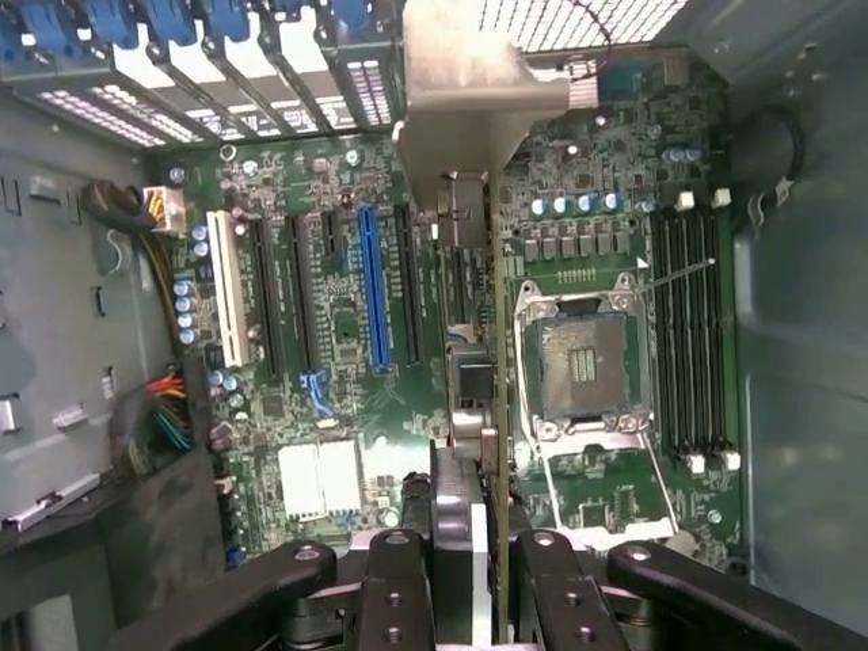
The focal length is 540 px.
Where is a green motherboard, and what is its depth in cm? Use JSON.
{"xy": [339, 322], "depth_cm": 30.7}
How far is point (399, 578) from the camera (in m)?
0.091
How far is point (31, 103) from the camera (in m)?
0.212
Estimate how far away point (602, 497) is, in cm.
31.6
